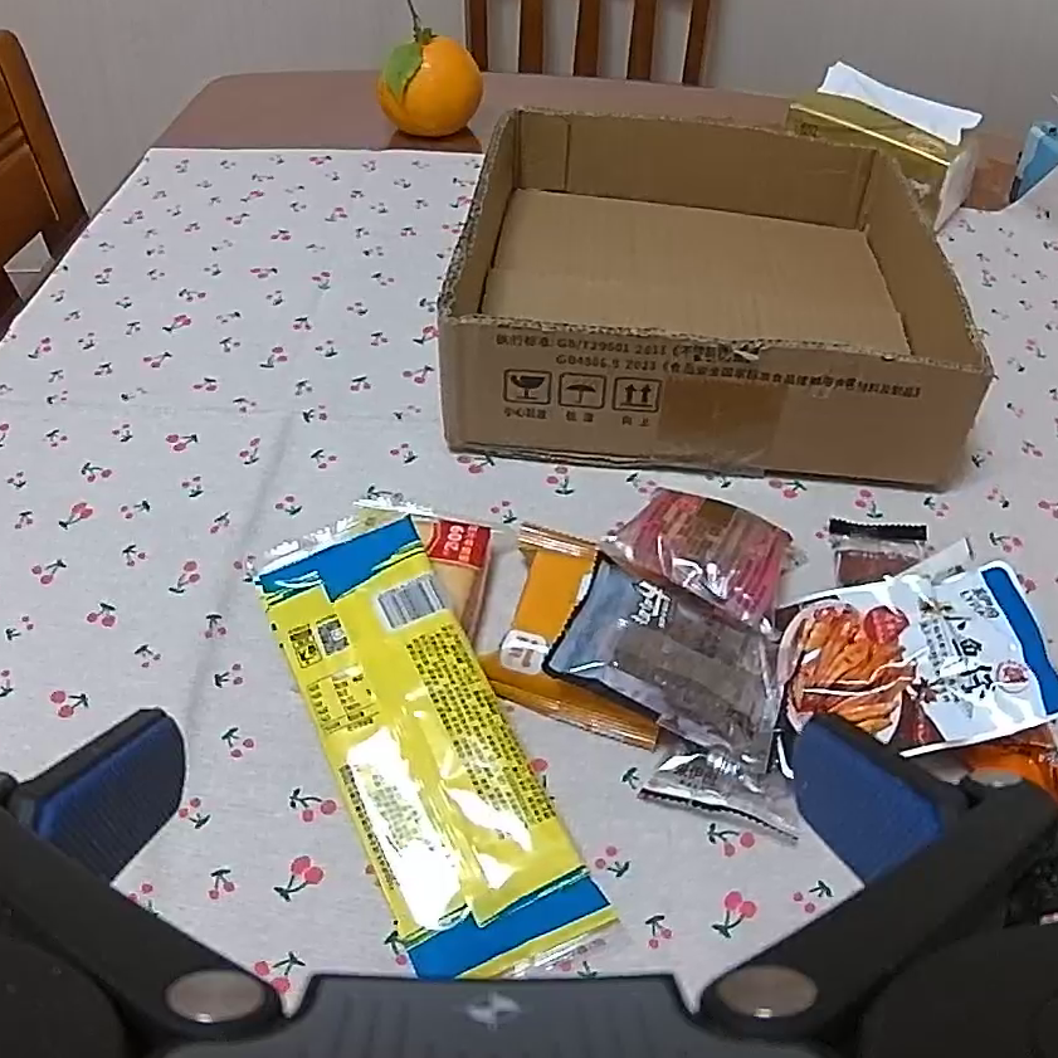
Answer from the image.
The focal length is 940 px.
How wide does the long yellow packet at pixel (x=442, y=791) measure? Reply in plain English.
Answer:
My estimate is 6.2 centimetres.
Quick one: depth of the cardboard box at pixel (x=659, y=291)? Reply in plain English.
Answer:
Depth: 52.4 centimetres.
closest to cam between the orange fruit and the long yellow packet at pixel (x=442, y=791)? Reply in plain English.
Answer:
Going with the long yellow packet.
